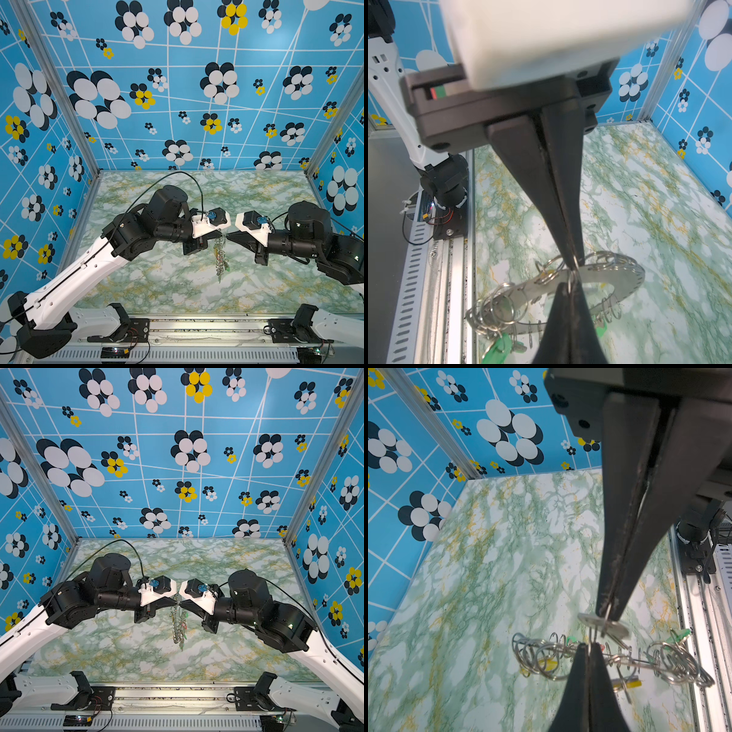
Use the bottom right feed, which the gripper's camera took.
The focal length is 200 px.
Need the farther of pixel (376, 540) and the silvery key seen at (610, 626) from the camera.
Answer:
Pixel (376, 540)
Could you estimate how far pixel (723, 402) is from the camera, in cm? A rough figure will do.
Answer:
Approximately 5 centimetres
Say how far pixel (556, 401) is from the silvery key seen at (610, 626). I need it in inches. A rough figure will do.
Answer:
Approximately 4 inches
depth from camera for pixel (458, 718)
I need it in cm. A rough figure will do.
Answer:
Approximately 45 centimetres
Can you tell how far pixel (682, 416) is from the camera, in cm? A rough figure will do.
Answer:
Approximately 5 centimetres
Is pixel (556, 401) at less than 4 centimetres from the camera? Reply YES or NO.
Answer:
NO
